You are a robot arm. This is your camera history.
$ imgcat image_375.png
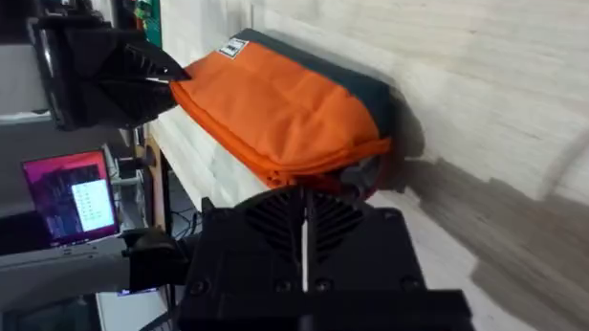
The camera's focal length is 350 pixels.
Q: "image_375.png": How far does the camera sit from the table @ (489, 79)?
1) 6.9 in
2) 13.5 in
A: 1
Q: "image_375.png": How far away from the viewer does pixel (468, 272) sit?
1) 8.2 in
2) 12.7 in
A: 1
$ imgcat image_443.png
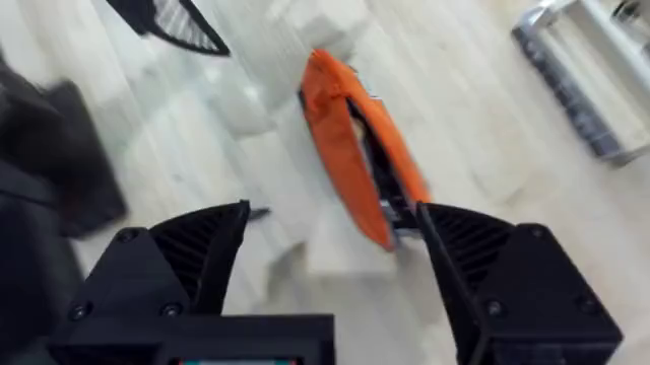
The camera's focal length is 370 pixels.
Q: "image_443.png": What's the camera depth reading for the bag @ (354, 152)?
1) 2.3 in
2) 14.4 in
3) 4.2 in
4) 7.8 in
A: 2
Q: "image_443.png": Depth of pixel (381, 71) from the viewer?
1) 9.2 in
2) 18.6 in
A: 2
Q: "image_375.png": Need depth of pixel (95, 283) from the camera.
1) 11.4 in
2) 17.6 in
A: 2
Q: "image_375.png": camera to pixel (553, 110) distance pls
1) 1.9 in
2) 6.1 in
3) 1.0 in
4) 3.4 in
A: 2
